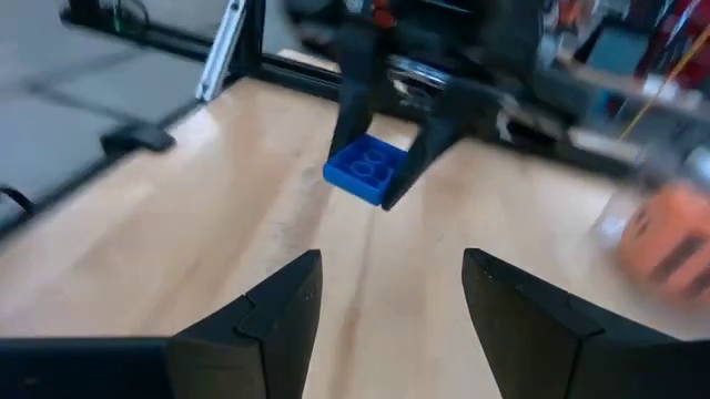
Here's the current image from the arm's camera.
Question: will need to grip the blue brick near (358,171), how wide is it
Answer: 3.2 cm.

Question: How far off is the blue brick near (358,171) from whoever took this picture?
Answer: 19.1 cm.

